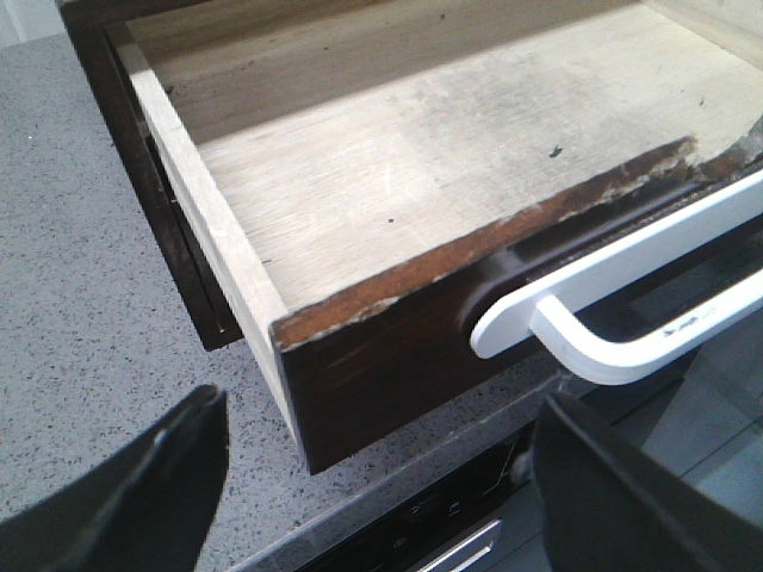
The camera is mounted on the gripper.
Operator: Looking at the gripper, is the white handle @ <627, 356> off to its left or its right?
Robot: right
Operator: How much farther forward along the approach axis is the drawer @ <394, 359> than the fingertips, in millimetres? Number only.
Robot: 45
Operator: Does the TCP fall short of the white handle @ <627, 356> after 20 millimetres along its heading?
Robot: Yep.
